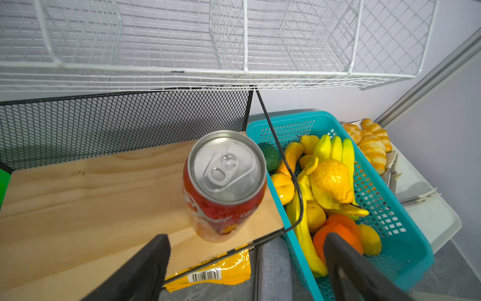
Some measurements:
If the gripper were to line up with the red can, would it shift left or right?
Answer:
Left.
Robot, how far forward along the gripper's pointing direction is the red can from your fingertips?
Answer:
Roughly 2.6 centimeters.
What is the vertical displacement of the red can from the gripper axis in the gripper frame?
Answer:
Up 2.0 centimeters.
